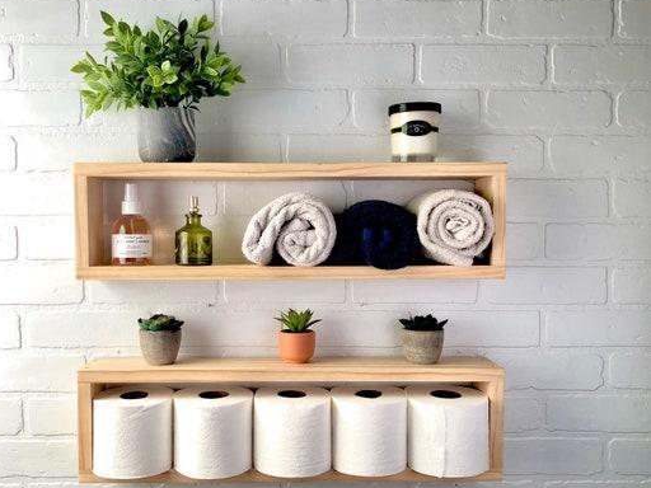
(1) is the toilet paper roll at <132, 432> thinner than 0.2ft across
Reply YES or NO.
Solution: NO.
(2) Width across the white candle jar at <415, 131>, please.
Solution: ~0.2ft.
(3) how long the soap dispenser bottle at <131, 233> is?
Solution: ~0.4ft.
